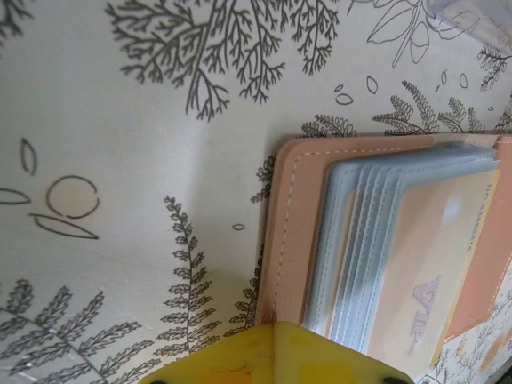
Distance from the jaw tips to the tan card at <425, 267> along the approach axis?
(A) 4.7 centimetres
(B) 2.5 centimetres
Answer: B
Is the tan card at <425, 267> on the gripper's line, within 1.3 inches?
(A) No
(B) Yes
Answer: A
